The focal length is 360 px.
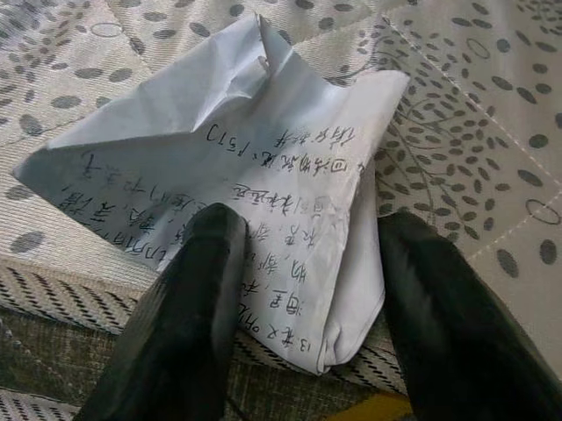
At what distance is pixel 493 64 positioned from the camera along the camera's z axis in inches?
5.41

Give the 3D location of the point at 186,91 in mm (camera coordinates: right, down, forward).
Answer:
(-25, -31, 94)

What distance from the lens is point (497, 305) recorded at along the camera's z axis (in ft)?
0.20

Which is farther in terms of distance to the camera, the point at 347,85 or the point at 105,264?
the point at 347,85

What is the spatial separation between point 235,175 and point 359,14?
87 millimetres

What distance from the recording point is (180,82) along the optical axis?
0.09 m

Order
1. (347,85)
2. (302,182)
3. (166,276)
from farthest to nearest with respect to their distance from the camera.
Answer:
1. (347,85)
2. (302,182)
3. (166,276)

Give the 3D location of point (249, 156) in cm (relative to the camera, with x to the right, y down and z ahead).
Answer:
(-0.9, -1.6, 10.9)

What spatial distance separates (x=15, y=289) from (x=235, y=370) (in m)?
0.06

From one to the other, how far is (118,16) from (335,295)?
12.6cm

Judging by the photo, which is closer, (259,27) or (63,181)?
(63,181)

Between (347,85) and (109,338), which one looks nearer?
(109,338)

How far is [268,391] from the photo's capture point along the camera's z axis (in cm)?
8.1

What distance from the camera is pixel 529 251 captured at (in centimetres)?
10.3

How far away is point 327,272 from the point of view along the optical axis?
3.20 inches

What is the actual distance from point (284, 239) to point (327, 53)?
7.5cm

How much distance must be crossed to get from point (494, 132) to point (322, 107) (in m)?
0.06

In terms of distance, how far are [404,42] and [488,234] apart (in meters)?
0.08

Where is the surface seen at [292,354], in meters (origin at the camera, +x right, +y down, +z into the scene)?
(0.003, 0.032, 0.077)

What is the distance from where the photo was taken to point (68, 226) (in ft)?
0.30

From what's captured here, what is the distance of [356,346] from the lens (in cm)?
7.9

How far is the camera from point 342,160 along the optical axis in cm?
9.4

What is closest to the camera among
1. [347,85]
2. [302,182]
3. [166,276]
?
[166,276]
